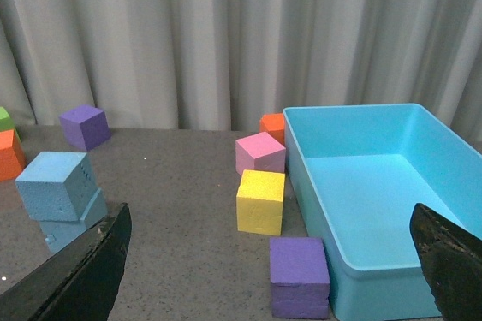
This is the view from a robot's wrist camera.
<question>What distance separates the yellow cube at column 261, row 191 from the camera in mm?</question>
<answer>437 mm</answer>
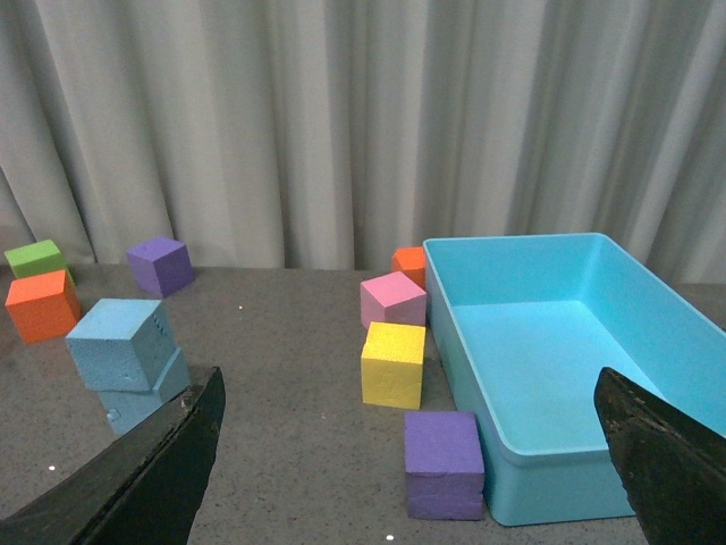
<question>What distance separates the yellow cube at column 391, row 358 from the camera in mm?</question>
<answer>427 mm</answer>
